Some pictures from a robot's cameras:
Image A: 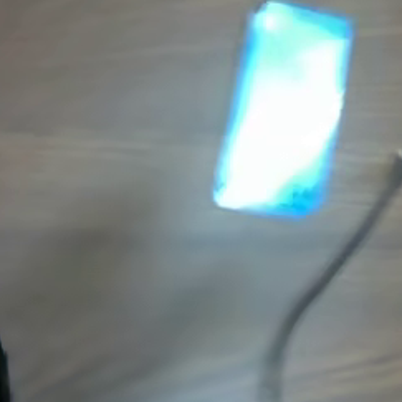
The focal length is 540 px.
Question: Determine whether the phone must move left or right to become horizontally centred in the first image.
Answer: left

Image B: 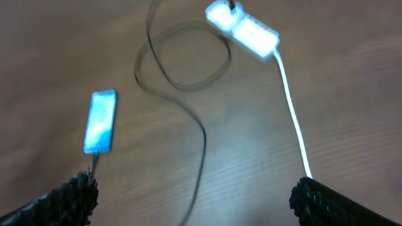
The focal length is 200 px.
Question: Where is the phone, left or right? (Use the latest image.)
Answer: left

